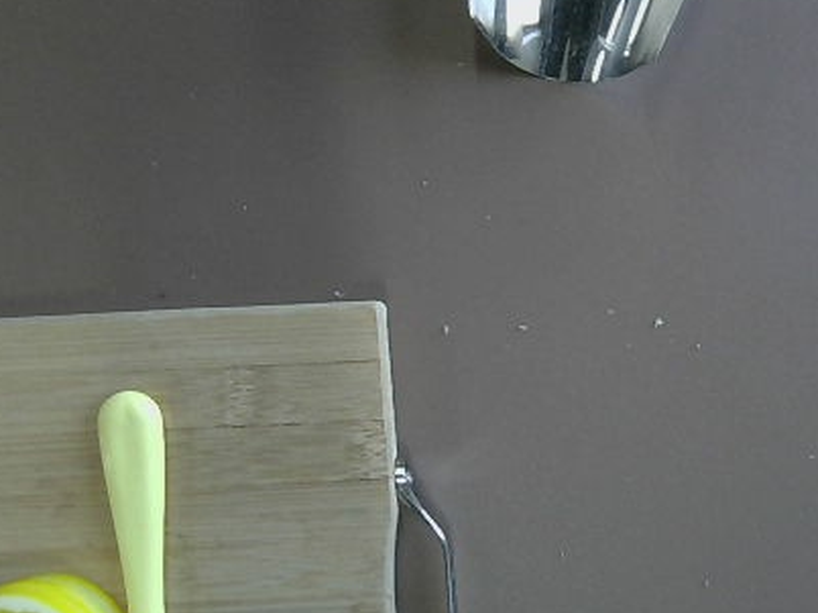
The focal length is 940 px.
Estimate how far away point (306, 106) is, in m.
0.346
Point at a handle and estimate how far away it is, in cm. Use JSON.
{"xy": [129, 424], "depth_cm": 33.7}
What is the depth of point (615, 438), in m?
0.365
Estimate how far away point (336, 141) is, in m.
0.348
